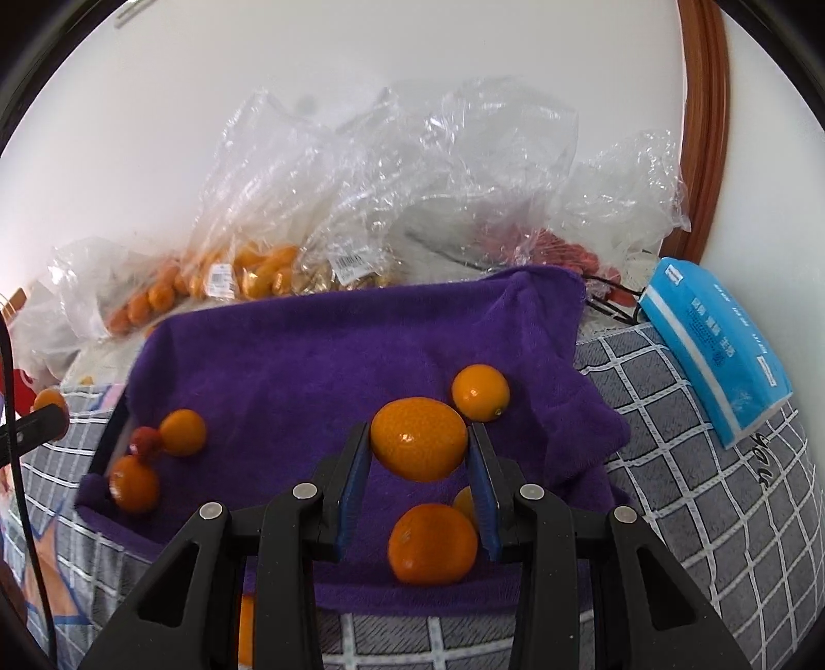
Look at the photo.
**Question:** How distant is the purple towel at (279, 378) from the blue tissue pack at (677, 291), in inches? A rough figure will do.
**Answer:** About 13 in

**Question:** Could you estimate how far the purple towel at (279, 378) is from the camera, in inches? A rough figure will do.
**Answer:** About 9 in

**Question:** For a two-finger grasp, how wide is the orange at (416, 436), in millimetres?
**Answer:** About 33 mm

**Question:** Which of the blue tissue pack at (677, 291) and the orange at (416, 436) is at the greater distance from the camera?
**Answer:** The blue tissue pack

